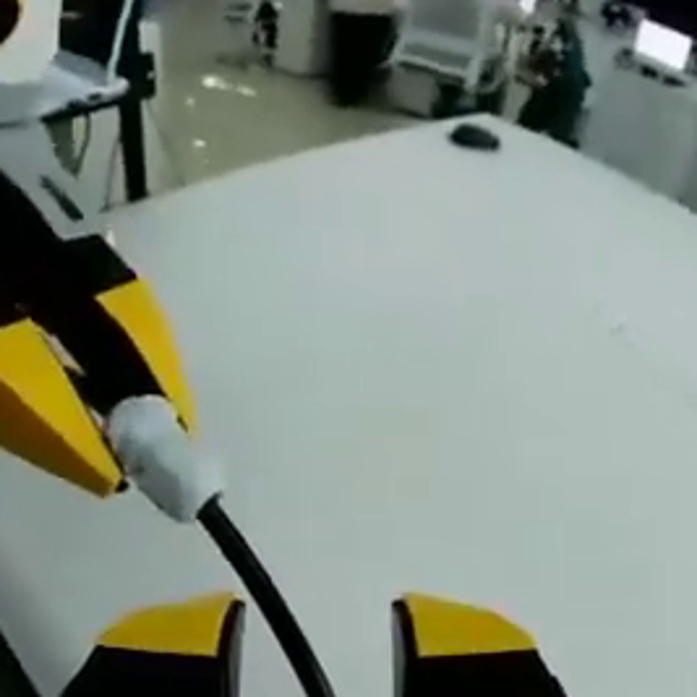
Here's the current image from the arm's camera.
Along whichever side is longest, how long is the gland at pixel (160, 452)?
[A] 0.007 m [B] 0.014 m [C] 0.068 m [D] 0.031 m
D
